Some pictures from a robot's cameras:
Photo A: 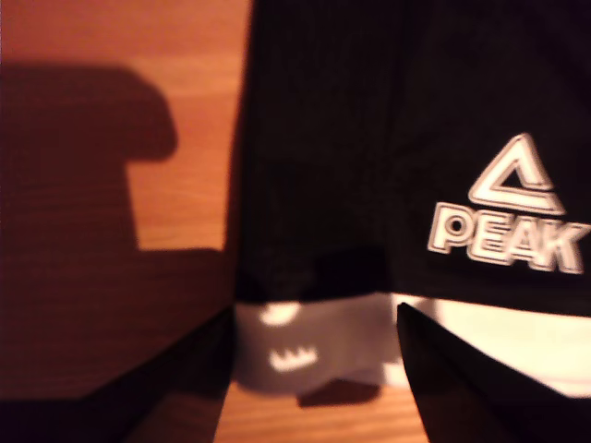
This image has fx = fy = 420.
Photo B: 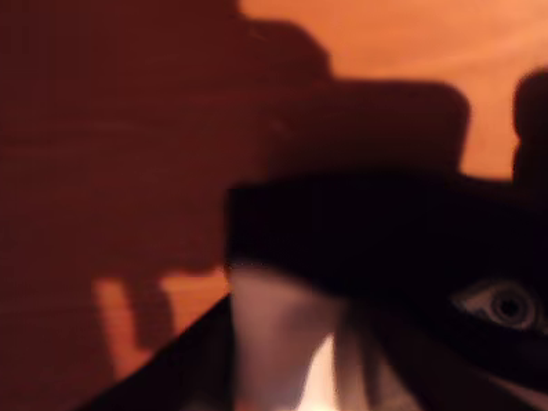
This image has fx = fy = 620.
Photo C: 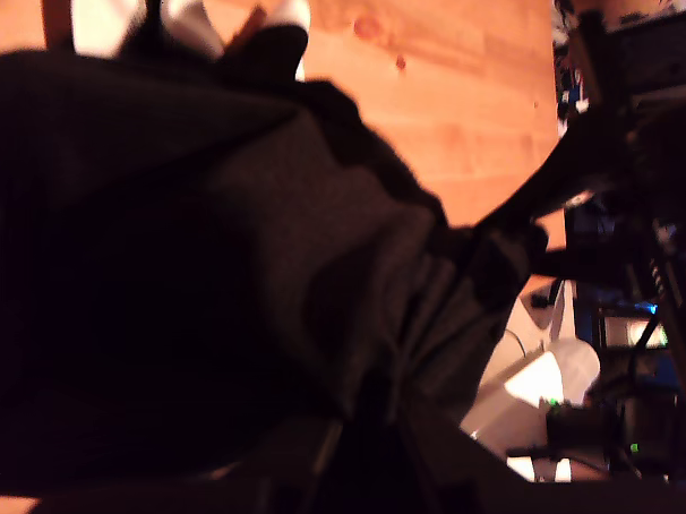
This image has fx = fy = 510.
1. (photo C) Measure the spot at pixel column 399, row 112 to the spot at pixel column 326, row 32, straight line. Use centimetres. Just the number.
8.3
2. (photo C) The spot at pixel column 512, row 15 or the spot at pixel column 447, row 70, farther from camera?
spot at pixel column 512, row 15
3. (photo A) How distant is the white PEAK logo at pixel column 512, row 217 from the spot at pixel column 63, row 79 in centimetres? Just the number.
14.6
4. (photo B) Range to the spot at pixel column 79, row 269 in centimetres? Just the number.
17.9
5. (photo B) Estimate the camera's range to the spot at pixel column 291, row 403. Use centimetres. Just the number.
12.3
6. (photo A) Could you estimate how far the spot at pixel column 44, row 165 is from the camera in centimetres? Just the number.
13.1
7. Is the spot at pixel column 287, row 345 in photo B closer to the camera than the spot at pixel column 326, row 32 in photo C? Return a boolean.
True
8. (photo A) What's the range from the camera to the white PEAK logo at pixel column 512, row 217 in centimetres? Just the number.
13.6
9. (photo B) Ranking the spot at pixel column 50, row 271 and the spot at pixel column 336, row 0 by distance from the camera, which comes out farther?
spot at pixel column 50, row 271
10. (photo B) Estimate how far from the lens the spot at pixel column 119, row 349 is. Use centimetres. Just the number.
19.6
